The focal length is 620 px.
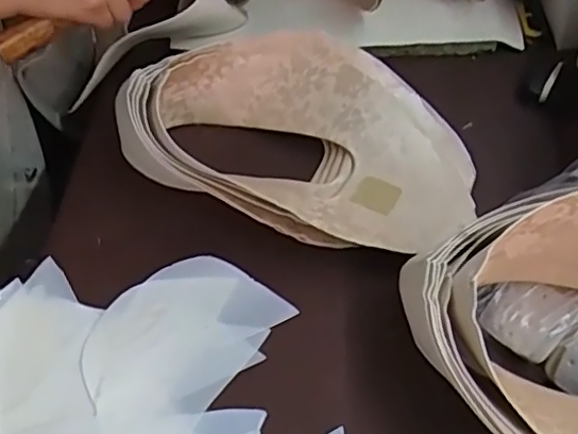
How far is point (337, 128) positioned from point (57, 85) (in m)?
0.384

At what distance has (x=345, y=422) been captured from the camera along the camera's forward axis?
1.150 ft

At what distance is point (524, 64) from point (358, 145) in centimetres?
18.9

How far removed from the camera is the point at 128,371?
0.378 meters

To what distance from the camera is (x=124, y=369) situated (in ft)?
1.243

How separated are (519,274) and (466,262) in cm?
6.1

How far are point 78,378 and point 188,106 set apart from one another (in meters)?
0.234

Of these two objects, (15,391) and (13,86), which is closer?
(15,391)

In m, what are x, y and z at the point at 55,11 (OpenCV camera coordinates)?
(-0.188, -0.165, 0.498)

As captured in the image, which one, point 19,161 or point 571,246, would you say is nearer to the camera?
point 571,246

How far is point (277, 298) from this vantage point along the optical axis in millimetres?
400

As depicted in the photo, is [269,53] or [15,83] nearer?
[269,53]

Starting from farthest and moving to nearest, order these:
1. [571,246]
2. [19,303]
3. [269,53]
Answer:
[269,53], [19,303], [571,246]

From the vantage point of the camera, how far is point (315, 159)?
1.566ft

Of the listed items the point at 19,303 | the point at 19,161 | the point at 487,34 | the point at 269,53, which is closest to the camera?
the point at 19,303

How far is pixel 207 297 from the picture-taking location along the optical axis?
0.407 meters

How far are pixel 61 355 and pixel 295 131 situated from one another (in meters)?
0.236

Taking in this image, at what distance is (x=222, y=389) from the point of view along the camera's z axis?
367 mm

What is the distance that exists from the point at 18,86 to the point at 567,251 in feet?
1.835

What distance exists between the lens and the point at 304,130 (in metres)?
0.482

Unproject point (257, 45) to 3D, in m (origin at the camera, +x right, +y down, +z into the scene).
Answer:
(-0.024, -0.132, 0.476)

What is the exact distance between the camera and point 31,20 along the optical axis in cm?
49.3

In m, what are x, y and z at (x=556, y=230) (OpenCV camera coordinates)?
(0.147, 0.007, 0.340)
